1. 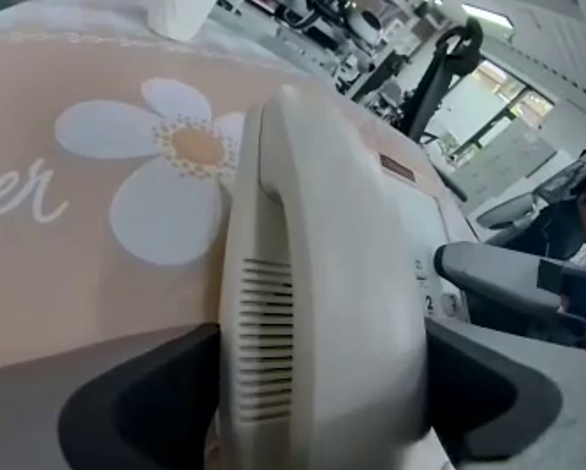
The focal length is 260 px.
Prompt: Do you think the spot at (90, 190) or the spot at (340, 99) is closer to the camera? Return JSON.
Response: {"value": "spot at (90, 190)"}

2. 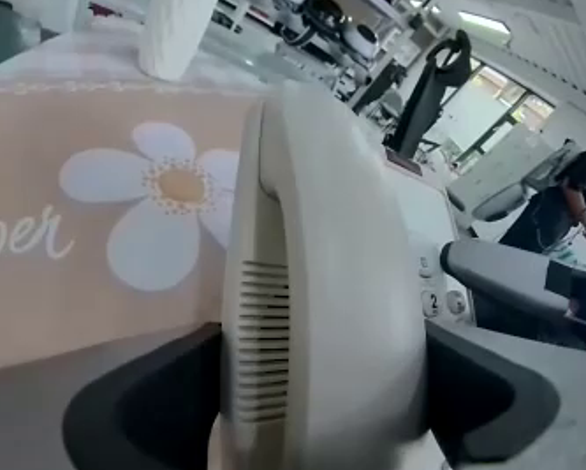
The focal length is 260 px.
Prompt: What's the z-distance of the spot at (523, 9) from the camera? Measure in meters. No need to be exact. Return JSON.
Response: {"value_m": 1.60}

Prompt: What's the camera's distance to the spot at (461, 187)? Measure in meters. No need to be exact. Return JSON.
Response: {"value_m": 3.50}

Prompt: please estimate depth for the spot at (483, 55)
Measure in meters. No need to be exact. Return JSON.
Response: {"value_m": 3.50}

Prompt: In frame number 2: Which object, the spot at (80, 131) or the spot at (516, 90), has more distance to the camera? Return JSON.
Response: {"value": "spot at (516, 90)"}

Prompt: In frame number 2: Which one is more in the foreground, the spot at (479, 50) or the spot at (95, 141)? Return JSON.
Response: {"value": "spot at (95, 141)"}

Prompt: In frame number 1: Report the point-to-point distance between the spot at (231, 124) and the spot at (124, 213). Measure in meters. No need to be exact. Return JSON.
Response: {"value_m": 0.13}

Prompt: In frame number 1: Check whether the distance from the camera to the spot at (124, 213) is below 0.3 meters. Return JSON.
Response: {"value": true}

